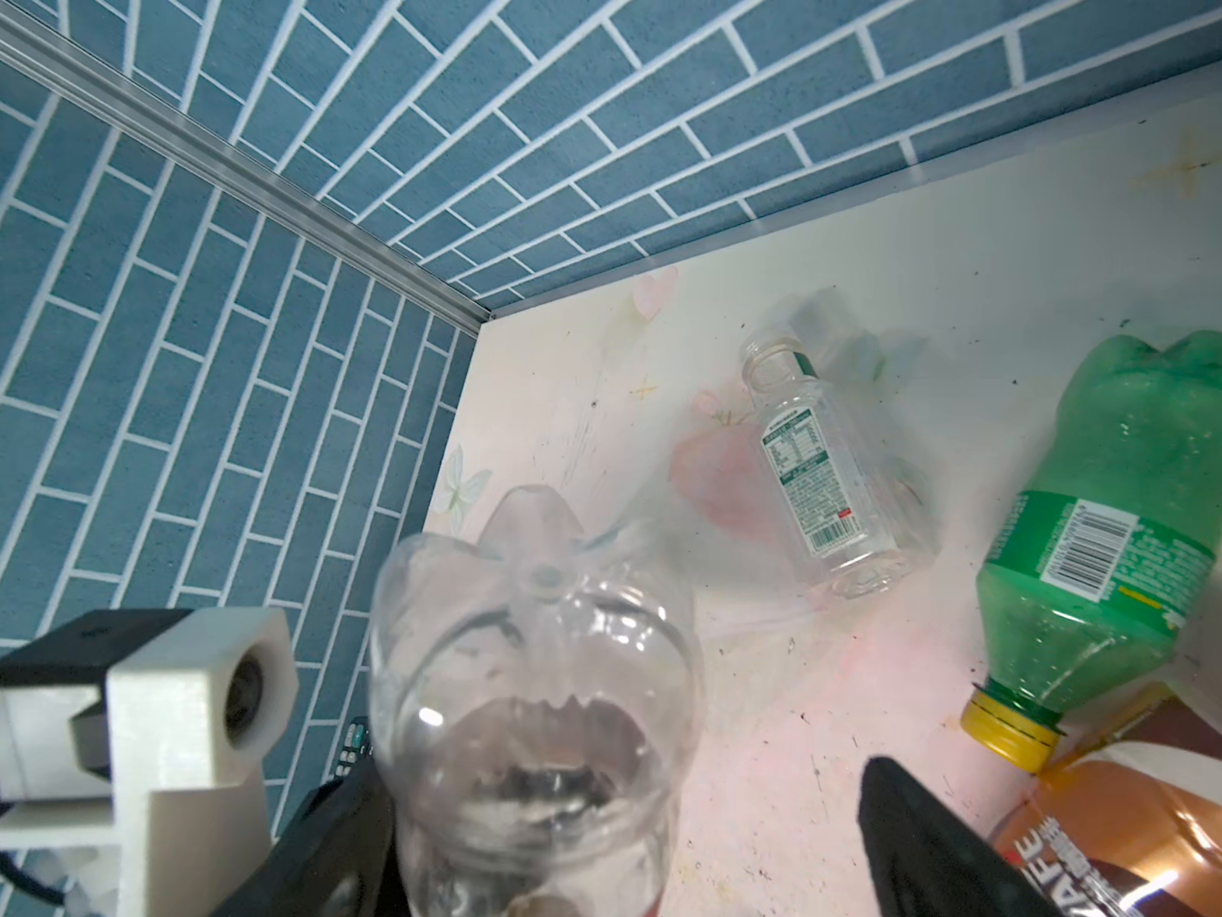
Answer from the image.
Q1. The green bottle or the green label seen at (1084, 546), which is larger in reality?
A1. The green bottle.

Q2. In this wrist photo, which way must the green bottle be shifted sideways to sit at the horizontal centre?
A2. Left.

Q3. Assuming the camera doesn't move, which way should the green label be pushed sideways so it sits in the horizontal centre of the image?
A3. Left.

